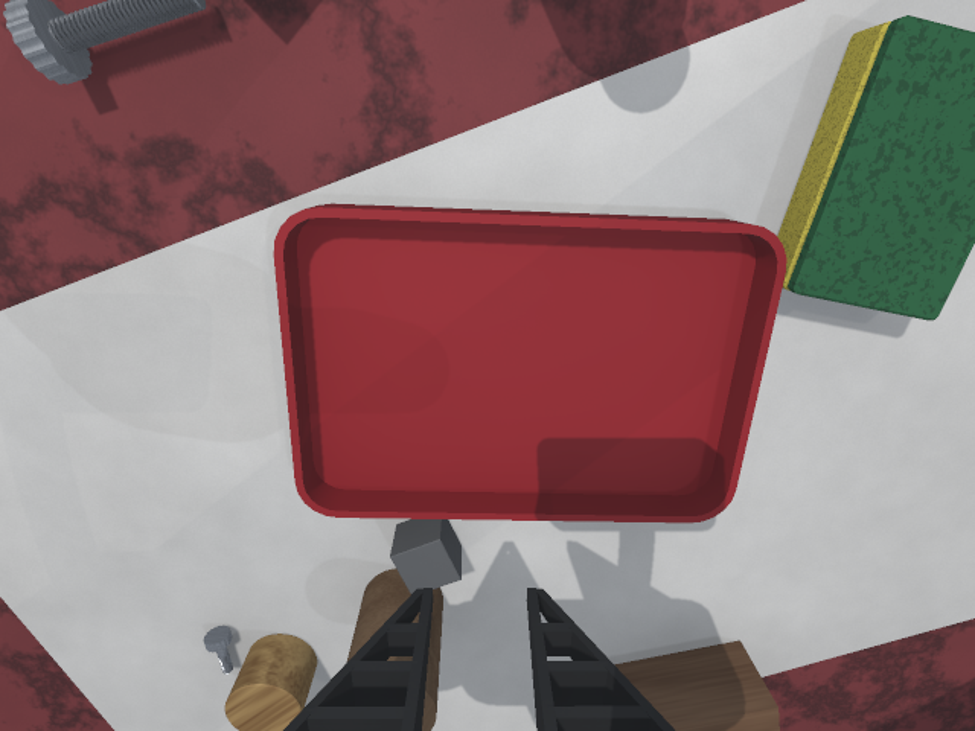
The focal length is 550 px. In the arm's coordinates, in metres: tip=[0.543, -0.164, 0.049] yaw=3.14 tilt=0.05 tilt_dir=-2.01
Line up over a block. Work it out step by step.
Block: pixel (706, 689)
Where the gripper would land: (475, 421)
Offset right in the picture ≈ 0.111 m
Offset up in the picture ≈ -0.135 m
Picture right, in the arm's axes = (cos(yaw), sin(yaw)) = (cos(3.14), sin(3.14)) = (-1.000, 0.002)
Picture up, in the arm's axes = (-sin(yaw), cos(yaw)) = (-0.002, -1.000)
Move = offset right × picture right + offset up × picture up = 0.111 × (-1.000, 0.002) + (-0.135) × (-0.002, -1.000) = (-0.111, 0.135) m
New position = tip + move = (0.543, -0.164) + (-0.111, 0.135) = (0.432, -0.029) m
Distance to move = √((-0.111)² + 0.135²) = 0.175 m
Already lined up (within 0.02 m)? 0.175 ≥ 0.02, so no
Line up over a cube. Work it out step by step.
Cube: pixel (427, 553)
Where the gripper would land: (475, 421)
Offset right in the picture ≈ -0.021 m
Offset up in the picture ≈ -0.051 m
Picture right, in the arm's axes = (cos(yaw), sin(yaw)) = (cos(3.14), sin(3.14)) = (-1.000, 0.002)
Picture up, in the arm's axes = (-sin(yaw), cos(yaw)) = (-0.002, -1.000)
Move = offset right × picture right + offset up × picture up = -0.021 × (-1.000, 0.002) + (-0.051) × (-0.002, -1.000) = (0.021, 0.051) m
New position = tip + move = (0.543, -0.164) + (0.021, 0.051) = (0.564, -0.113) m
Distance to move = √(0.021² + 0.051²) = 0.055 m
Already lined up (within 0.02 m)? 0.055 ≥ 0.02, so no
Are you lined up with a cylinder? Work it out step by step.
Cylinder: pixel (271, 684)
Where the gripper would land: (475, 421)
Offset right in the picture ≈ -0.093 m
Offset up in the picture ≈ -0.118 m
Picture right, in the arm's axes = (cos(yaw), sin(yaw)) = (cos(3.14), sin(3.14)) = (-1.000, 0.002)
Picture up, in the arm's axes = (-sin(yaw), cos(yaw)) = (-0.002, -1.000)
Move = offset right × picture right + offset up × picture up = -0.093 × (-1.000, 0.002) + (-0.118) × (-0.002, -1.000) = (0.093, 0.118) m
New position = tip + move = (0.543, -0.164) + (0.093, 0.118) = (0.636, -0.046) m
Distance to move = √(0.093² + 0.118²) = 0.150 m
Lined up (within 0.02 m)? 0.150 ≥ 0.02, so no
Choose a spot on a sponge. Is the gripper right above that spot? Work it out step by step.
Sponge: pixel (890, 174)
Where the gripper would land: (475, 421)
Offset right in the picture ≈ 0.138 m
Offset up in the picture ≈ 0.100 m
Picture right, in the arm's axes = (cos(yaw), sin(yaw)) = (cos(3.14), sin(3.14)) = (-1.000, 0.002)
Picture up, in the arm's axes = (-sin(yaw), cos(yaw)) = (-0.002, -1.000)
Move = offset right × picture right + offset up × picture up = 0.138 × (-1.000, 0.002) + 0.100 × (-0.002, -1.000) = (-0.138, -0.100) m
New position = tip + move = (0.543, -0.164) + (-0.138, -0.100) = (0.405, -0.264) m
Distance to move = √((-0.138)² + (-0.100)²) = 0.170 m
Lined up (within 0.02 m)? 0.170 ≥ 0.02, so no
